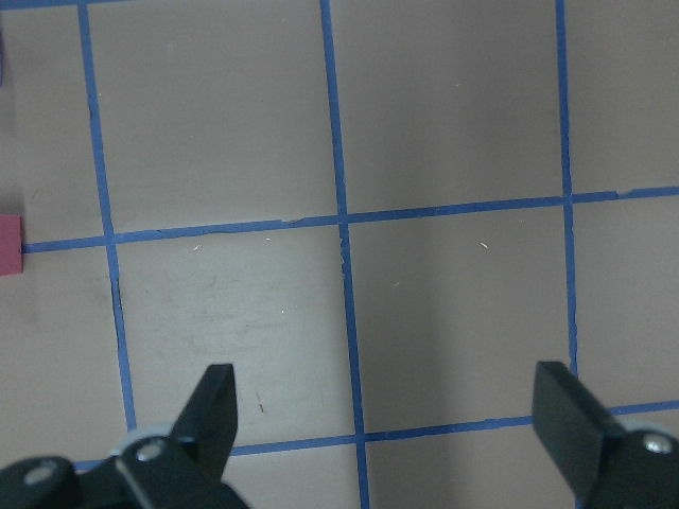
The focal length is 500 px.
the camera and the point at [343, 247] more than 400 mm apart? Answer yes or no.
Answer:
yes
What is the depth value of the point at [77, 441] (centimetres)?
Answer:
52.3 cm from the camera.
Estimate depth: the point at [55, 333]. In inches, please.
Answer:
Its depth is about 20.2 in.
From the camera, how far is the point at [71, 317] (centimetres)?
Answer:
Somewhere near 51.2 cm.
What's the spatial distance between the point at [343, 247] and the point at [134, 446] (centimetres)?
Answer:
I'd say 42.5 cm.
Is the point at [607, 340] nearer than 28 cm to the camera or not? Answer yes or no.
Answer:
no
